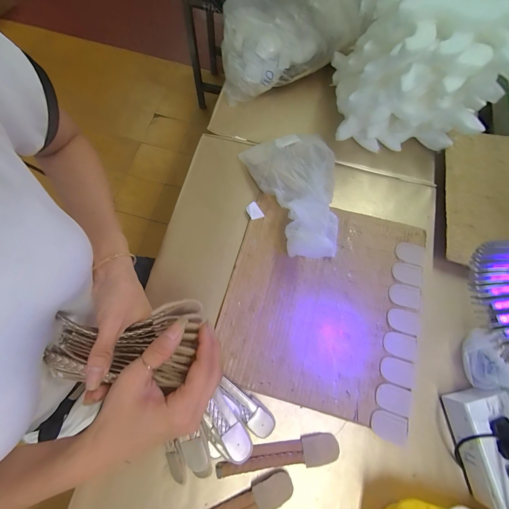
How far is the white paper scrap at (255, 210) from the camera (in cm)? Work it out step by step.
Edge pixels: (250, 202), (261, 218)
Actual size ≈ 3.1 cm
Size in pixels = √((261 − 250)² + (218 − 202)²) = 19 px
Focal length ≈ 250 px
Depth = focal length × actual size / size in pixels = 250 × 3.1 / 19 = 40.8 cm
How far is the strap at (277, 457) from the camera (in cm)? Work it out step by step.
Edge pixels: (215, 466), (339, 445)
Actual size ≈ 15.9 cm
Size in pixels = √((339 − 215)² + (466 − 445)²) = 126 px
Depth = focal length × actual size / size in pixels = 250 × 15.9 / 126 = 31.5 cm
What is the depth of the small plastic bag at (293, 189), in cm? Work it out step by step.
Edge pixels: (275, 139), (334, 255)
Actual size ≈ 20.5 cm
Size in pixels = √((334 − 275)² + (255 − 139)²) = 130 px
Depth = focal length × actual size / size in pixels = 250 × 20.5 / 130 = 39.4 cm
